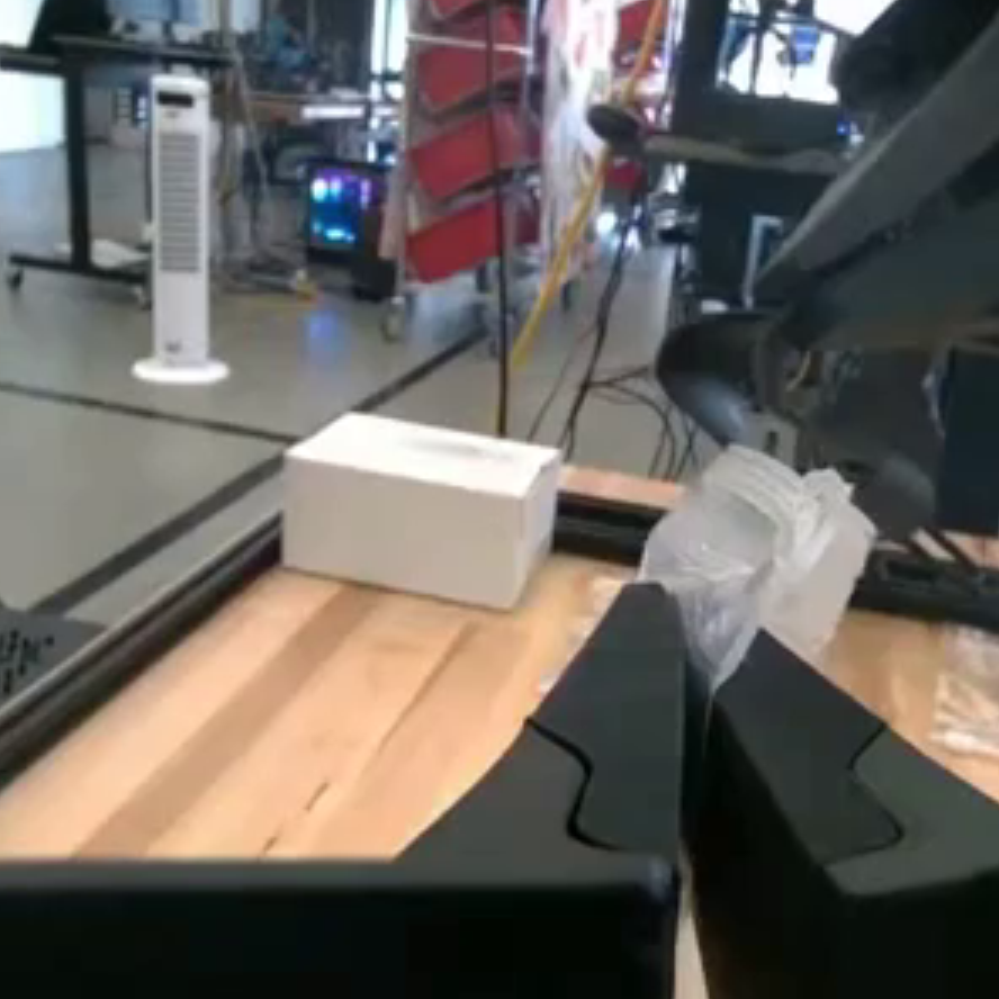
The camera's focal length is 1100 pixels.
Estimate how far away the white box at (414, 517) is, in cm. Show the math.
Real span ≈ 10.9 cm
Endpoints: (402, 588), (431, 429)
Span in pixels = √((431 − 402)² + (588 − 429)²) = 162 px
Distance = focal length × real span ÷ span in pixels = 1100 × 10.9 ÷ 162 = 74.0 cm
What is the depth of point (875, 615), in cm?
73.8
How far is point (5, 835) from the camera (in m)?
0.45
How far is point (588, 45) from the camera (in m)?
3.62
